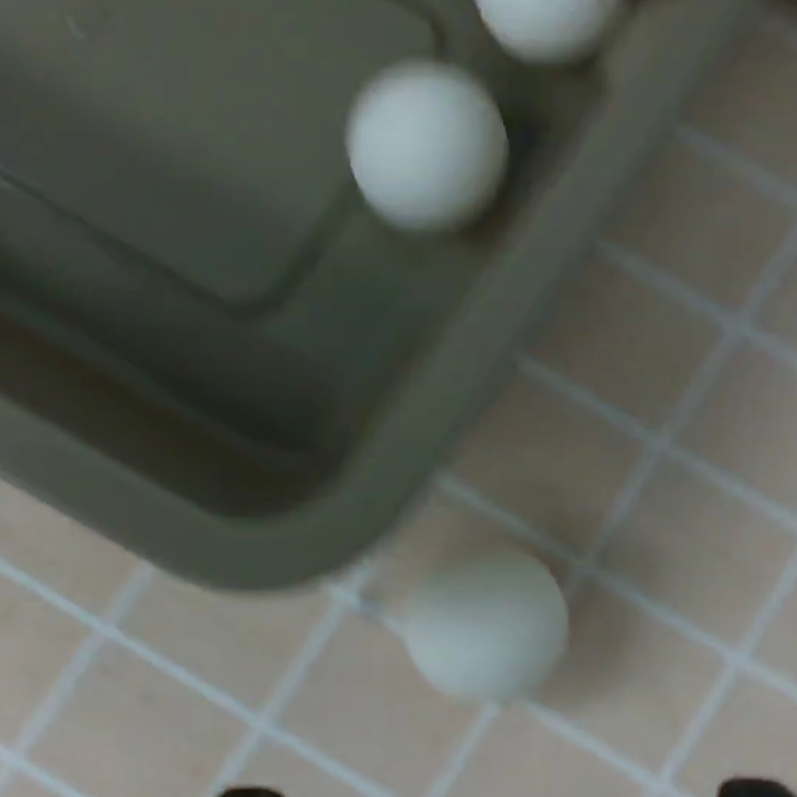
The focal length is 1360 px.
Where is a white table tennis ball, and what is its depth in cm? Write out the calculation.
Location: (425, 122)
Edges: (427, 62), (427, 231)
Size in the image = 231 - 62 = 169 px
Physical size: about 4.1 cm
Depth = focal length * physical size / size in the image = 1360 * 4.1 / 169 = 33.0 cm
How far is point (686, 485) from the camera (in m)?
0.35
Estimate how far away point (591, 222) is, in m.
0.26
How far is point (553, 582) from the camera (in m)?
0.32
